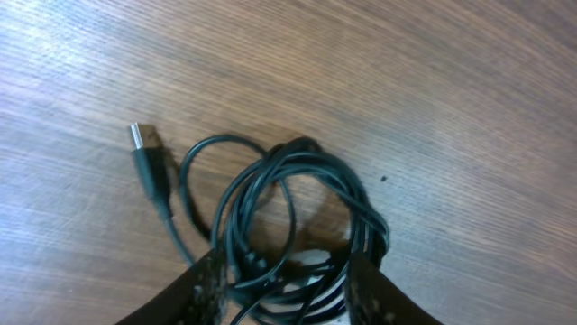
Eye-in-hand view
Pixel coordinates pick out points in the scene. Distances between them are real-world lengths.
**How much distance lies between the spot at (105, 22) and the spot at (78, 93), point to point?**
The estimated distance from the spot at (78, 93) to the spot at (105, 22) is 3.7 cm.

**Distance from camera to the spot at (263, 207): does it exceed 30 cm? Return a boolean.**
false

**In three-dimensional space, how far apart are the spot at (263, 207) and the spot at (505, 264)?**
The distance separating the spot at (263, 207) and the spot at (505, 264) is roughly 20.3 cm.

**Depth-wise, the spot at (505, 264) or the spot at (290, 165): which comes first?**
Out of the spot at (505, 264) and the spot at (290, 165), closest to the camera is the spot at (290, 165).

